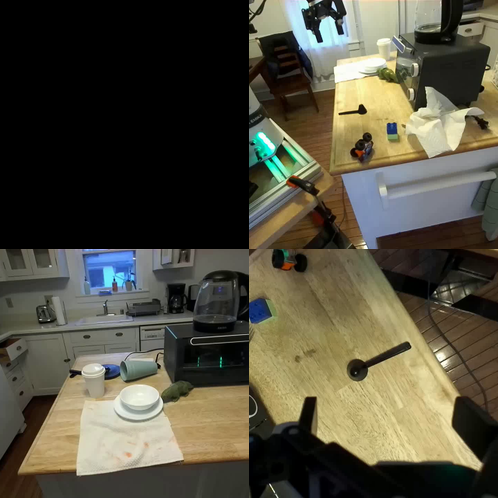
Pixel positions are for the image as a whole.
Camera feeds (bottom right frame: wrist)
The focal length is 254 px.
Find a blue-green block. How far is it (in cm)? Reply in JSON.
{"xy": [258, 311], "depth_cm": 41.7}
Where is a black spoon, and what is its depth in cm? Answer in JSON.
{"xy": [357, 370], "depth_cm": 41.8}
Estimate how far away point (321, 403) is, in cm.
45.2
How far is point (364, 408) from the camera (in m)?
0.433
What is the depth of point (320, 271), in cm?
41.4
